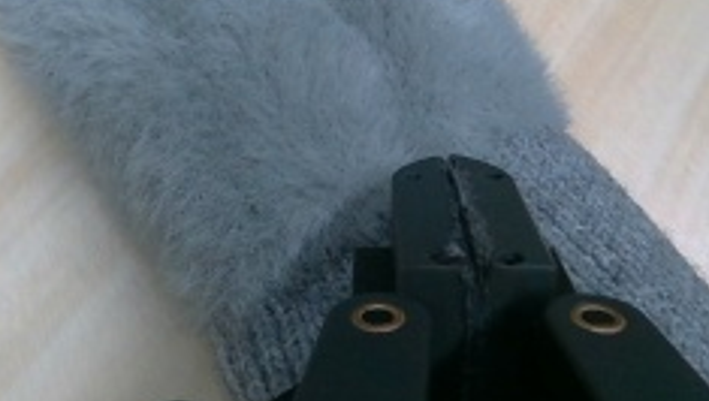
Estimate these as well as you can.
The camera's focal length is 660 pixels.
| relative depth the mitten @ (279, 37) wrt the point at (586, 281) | 3 cm |
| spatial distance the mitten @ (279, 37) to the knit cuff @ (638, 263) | 8 cm |
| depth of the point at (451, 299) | 8 cm |
